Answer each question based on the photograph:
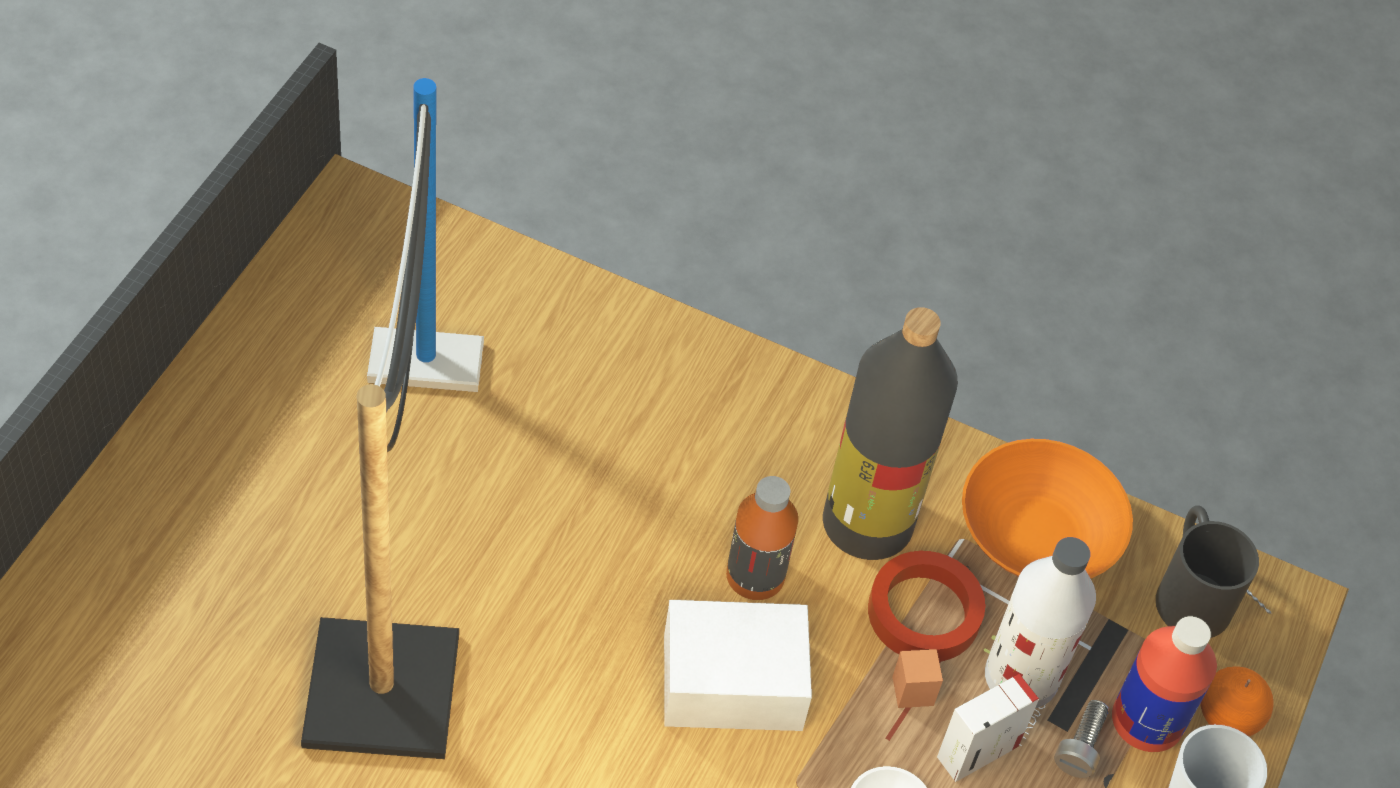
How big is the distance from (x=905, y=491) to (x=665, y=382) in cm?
30.6

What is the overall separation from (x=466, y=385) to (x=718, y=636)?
15.13 inches

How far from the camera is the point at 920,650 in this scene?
2.108 m

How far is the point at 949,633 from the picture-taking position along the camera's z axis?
2147 mm

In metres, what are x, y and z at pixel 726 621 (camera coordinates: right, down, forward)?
(0.023, 0.202, 2.089)

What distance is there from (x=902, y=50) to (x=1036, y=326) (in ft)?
1.861

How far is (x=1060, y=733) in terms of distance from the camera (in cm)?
212.4

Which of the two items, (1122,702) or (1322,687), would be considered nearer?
(1122,702)

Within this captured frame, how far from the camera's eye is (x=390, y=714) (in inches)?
81.09

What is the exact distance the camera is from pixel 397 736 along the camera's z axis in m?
2.048

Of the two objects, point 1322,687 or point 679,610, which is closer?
point 679,610

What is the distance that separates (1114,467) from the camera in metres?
3.299

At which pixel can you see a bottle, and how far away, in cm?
[1044,621], 201.6 cm

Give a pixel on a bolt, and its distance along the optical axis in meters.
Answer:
[1081, 746], 2.075 meters

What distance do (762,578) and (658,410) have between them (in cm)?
23.3

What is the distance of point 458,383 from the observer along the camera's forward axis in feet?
7.471

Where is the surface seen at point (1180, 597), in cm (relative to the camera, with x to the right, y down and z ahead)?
(44.1, 18.7, 216.4)

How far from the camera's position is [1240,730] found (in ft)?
6.906

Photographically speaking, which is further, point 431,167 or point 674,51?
point 674,51
